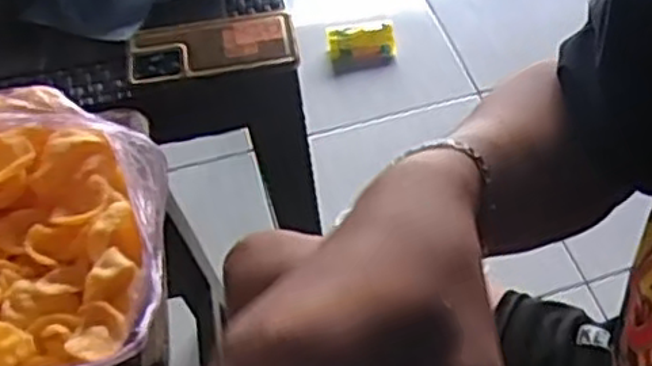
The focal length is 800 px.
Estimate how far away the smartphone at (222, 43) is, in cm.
83.3
